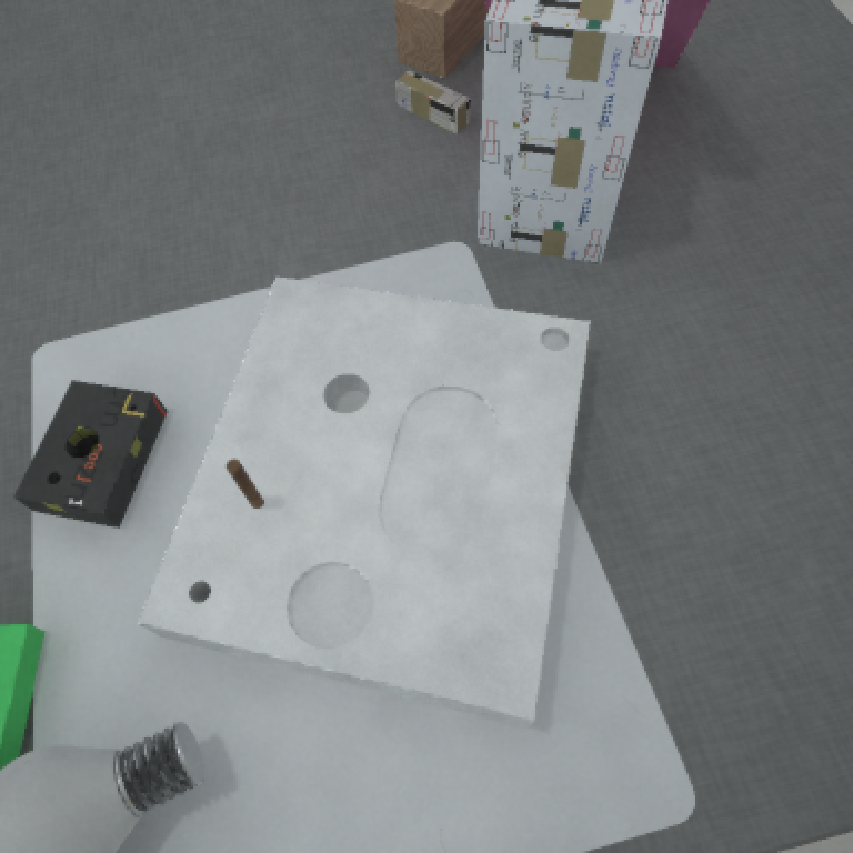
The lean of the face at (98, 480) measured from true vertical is 90 degrees.
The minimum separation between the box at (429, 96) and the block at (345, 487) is 16 cm.
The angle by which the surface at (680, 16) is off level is 48 degrees.
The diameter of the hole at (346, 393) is 2 cm.
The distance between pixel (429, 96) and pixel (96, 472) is 32 cm.
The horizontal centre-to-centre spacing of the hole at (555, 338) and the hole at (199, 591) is 21 cm.
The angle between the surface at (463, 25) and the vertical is 0 degrees.
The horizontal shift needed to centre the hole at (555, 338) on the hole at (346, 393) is 11 cm.
